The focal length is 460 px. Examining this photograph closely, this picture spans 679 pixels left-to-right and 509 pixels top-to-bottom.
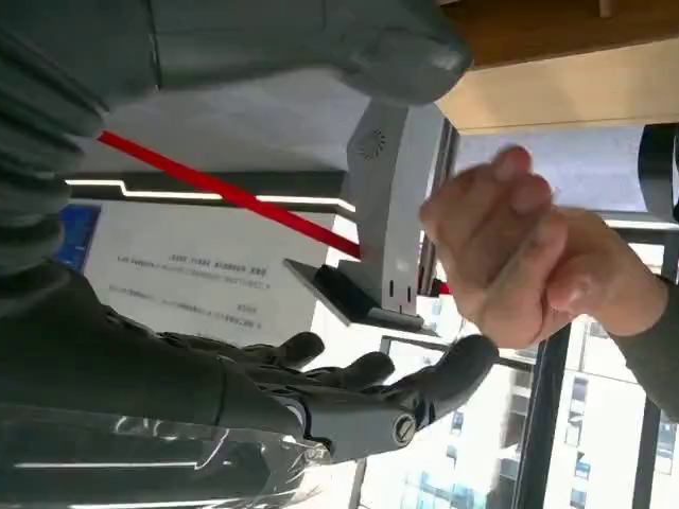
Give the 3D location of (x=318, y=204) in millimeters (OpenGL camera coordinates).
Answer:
(-151, 382, -3518)

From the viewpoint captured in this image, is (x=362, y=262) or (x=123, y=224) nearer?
(x=362, y=262)

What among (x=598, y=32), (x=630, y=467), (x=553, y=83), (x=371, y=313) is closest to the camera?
(x=598, y=32)

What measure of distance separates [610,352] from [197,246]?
3.429 metres

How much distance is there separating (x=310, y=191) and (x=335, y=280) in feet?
7.731

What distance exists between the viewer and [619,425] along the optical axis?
2.888m

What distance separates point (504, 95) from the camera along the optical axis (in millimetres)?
494

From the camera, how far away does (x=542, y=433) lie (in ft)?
9.983

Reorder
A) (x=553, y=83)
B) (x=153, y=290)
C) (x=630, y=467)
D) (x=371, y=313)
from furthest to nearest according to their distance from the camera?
(x=153, y=290) > (x=630, y=467) > (x=371, y=313) > (x=553, y=83)

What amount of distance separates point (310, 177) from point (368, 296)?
2.474 metres

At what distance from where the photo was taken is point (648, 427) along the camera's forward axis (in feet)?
8.998

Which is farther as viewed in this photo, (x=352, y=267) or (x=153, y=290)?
(x=153, y=290)

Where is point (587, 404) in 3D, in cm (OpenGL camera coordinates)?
(171.1, -103.9, -303.0)

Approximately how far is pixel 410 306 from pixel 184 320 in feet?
10.149

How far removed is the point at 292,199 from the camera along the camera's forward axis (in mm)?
3680

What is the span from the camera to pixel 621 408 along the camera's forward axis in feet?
9.523

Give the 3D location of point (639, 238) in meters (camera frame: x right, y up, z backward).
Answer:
(2.059, 0.114, -2.995)

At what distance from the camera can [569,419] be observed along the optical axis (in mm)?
3073

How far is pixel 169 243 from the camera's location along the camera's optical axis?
4468 mm

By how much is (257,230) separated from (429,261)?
2.410 metres

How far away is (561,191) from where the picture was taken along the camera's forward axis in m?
2.818

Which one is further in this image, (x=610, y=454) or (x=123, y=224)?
(x=123, y=224)

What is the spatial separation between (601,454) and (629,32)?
3484mm
